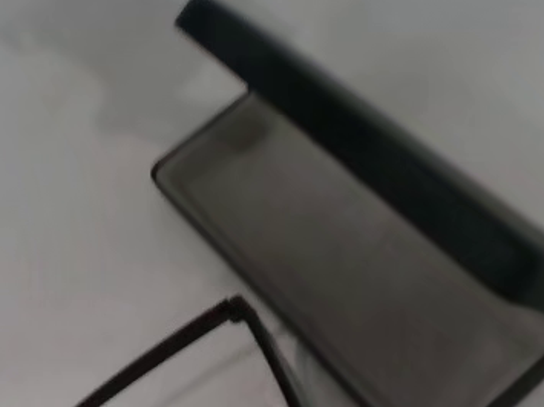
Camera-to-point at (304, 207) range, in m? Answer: Approx. 0.369 metres
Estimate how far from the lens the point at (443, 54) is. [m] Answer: Approx. 0.396 metres
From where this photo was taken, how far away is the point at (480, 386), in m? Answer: Approx. 0.319 metres
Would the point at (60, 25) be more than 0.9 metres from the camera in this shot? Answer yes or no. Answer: No
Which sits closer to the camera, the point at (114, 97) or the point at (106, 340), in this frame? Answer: The point at (106, 340)
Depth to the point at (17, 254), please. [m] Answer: Approx. 0.383 metres
